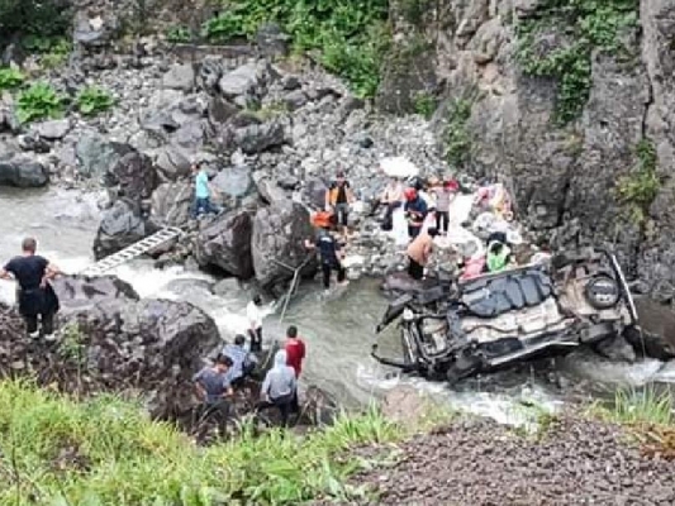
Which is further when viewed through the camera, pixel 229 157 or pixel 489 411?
pixel 229 157

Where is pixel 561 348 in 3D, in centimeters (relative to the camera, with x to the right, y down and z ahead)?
(304, 130, 1599)

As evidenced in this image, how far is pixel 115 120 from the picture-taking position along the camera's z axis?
25.7 meters

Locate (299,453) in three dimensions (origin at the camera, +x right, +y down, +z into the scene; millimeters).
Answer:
(-265, 1401, 8245)

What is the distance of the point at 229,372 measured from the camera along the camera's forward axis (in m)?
14.2

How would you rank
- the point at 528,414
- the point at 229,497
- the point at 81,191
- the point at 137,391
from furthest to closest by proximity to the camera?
the point at 81,191
the point at 137,391
the point at 528,414
the point at 229,497

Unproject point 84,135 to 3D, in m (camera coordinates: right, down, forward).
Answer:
(-5.31, -2.46, 24.81)

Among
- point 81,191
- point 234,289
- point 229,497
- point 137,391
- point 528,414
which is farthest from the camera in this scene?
point 81,191

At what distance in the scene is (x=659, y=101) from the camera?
719 inches

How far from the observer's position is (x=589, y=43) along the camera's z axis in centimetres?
1908

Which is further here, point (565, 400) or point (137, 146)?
point (137, 146)

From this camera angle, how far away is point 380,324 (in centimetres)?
1723

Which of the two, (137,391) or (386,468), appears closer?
(386,468)

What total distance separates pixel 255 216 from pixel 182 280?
1.60m

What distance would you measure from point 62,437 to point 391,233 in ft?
37.7

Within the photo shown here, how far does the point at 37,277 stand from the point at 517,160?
9.52 m

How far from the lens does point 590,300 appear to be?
16378mm

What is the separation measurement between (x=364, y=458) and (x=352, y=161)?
1498 centimetres

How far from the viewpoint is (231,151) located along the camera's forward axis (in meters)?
23.6

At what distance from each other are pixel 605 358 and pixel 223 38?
14574 mm

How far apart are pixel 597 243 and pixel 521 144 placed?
2.38 meters

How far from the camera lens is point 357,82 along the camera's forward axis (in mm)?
25372

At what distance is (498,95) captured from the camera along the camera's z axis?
21290 millimetres
